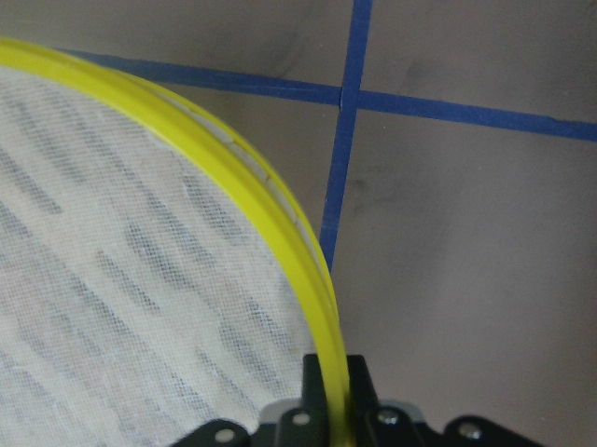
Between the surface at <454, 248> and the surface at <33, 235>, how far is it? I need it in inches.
8.6 in

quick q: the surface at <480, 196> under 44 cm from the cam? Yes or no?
Yes

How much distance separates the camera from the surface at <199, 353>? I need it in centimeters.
16.7 cm

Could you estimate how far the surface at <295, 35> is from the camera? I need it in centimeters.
22.9 cm

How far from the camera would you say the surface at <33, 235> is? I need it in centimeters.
15.9 cm

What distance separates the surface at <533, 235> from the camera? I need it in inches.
10.3 in

